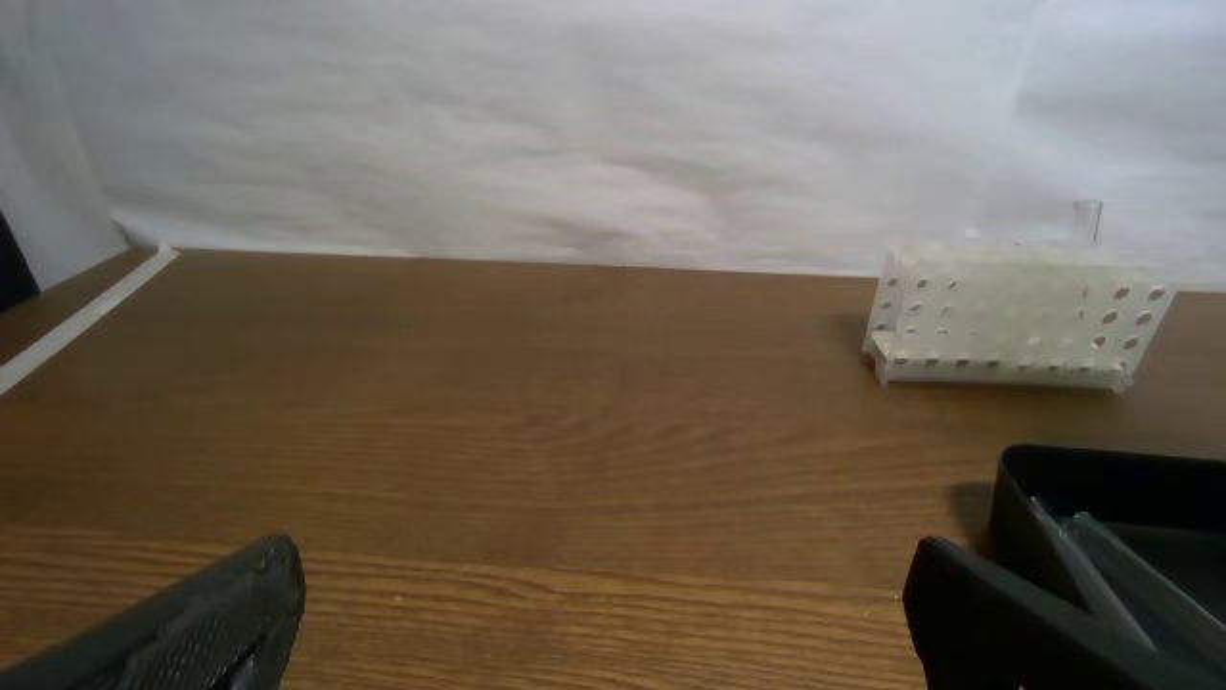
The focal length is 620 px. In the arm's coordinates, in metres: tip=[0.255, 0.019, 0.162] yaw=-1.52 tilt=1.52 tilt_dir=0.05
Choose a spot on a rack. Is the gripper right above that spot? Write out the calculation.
Rack: pixel (1016, 317)
Going straight down, the gripper lands: below the picture
Gap right in the picture: about 0.283 m
Gap up in the picture: about 0.326 m
Picture right, in the arm's axes = (cos(yaw), sin(yaw)) = (cos(-1.52), sin(-1.52)) = (0.051, -0.999)
Picture up, in the arm's axes = (-sin(yaw), cos(yaw)) = (0.999, 0.051)
Move = gap right * picture right + gap up * picture up = 0.283 * (0.051, -0.999) + 0.326 * (0.999, 0.051) = (0.340, -0.266) m
Goal = tip + move = (0.255, 0.019) + (0.340, -0.266) = (0.595, -0.247) m
Length of the move = sqrt(0.340^2 + (-0.266)^2) = 0.432 m
Lined up (within 0.02 m)? 0.432 >= 0.02, so no
